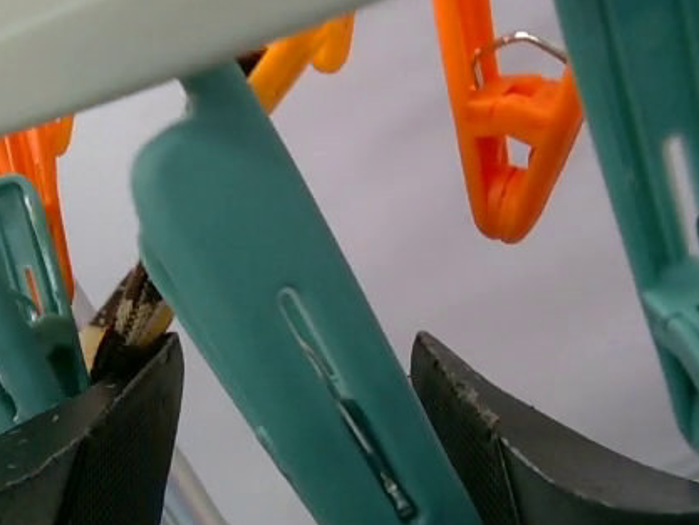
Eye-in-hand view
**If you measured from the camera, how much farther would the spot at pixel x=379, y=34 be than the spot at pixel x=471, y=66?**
It's 12.2 inches deeper.

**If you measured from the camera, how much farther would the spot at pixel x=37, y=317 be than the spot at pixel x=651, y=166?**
It's 0.9 inches deeper.

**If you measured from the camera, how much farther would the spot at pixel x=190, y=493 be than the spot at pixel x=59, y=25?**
It's 7.7 inches deeper.

